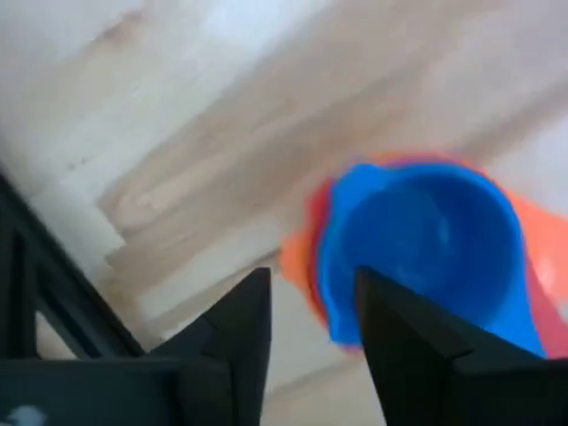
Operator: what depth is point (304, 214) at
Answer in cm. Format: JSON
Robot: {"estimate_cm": 20.1}
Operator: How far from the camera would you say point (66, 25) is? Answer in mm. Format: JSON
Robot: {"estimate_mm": 174}
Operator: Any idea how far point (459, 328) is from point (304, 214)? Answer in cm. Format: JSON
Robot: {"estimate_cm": 13.6}
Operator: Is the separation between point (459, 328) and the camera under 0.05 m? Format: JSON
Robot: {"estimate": false}
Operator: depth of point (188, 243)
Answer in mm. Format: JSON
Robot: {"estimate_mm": 207}
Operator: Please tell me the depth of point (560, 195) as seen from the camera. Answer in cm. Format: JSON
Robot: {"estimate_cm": 19.7}
